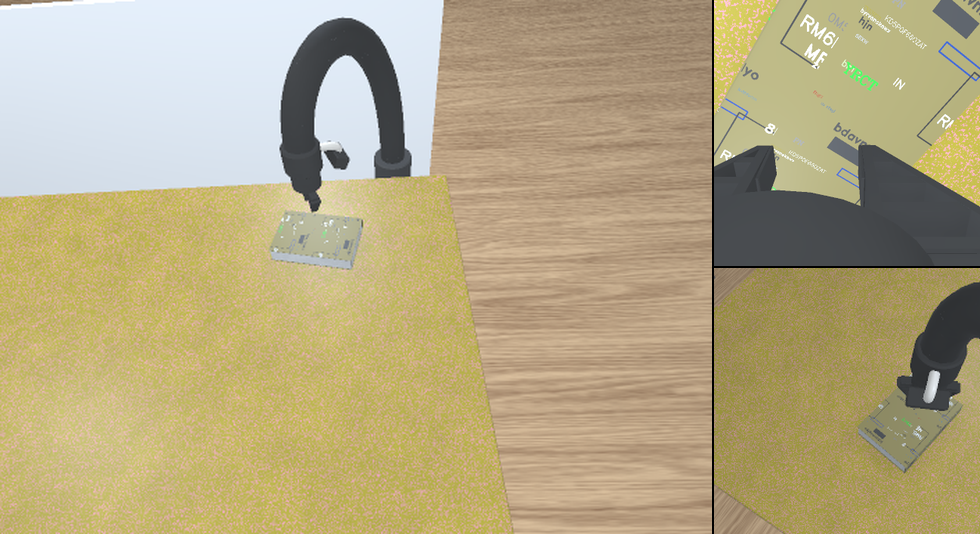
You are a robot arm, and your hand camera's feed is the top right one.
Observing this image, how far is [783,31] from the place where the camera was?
0.503ft

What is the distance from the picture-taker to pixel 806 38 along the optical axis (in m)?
0.155

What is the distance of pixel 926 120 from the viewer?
6.98 inches

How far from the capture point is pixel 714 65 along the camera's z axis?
0.189 meters

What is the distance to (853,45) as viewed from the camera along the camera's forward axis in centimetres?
15.7

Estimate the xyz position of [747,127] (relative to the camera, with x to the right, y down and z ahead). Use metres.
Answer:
(-0.059, -0.003, 0.176)

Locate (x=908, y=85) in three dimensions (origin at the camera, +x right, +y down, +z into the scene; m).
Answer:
(0.034, -0.026, 0.168)

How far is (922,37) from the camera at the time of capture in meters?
0.157

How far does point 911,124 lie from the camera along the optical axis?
0.584 feet

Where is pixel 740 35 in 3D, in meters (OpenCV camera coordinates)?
(-0.065, -0.060, 0.181)

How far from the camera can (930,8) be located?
15.1 cm

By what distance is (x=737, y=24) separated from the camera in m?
0.179
